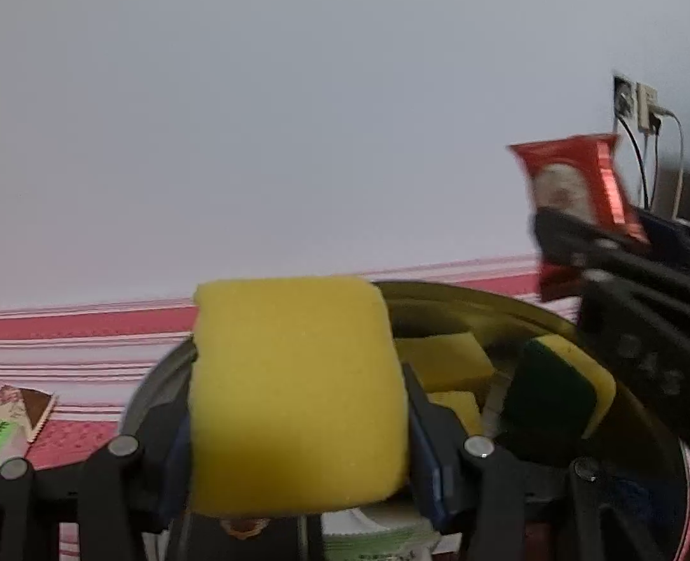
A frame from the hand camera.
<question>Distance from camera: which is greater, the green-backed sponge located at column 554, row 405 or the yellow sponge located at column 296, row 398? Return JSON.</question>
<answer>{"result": "green-backed sponge"}</answer>
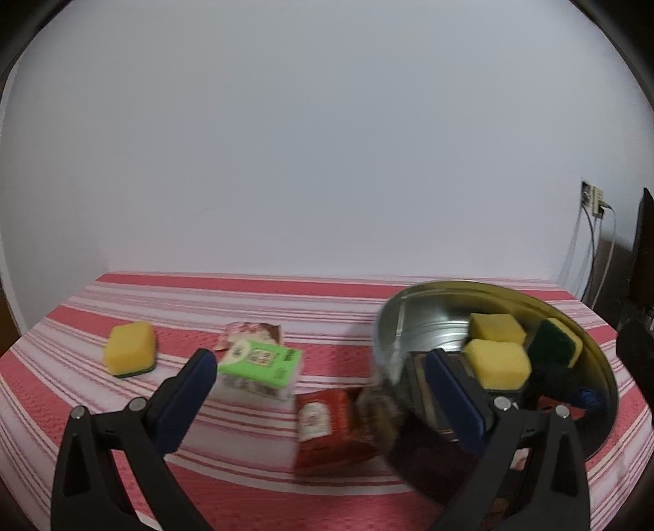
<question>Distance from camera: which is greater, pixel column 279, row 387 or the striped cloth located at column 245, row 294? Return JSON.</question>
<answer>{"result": "striped cloth located at column 245, row 294"}</answer>
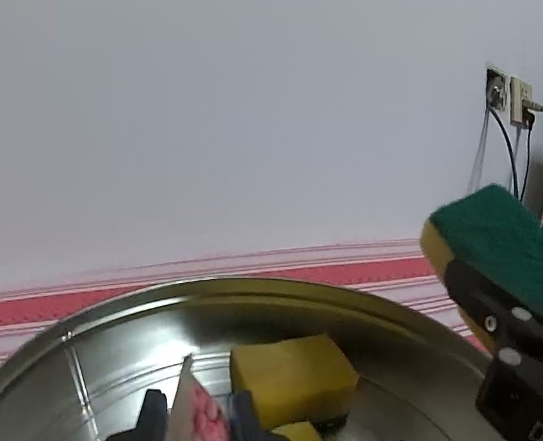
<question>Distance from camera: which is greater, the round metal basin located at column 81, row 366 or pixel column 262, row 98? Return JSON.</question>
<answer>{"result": "pixel column 262, row 98"}</answer>
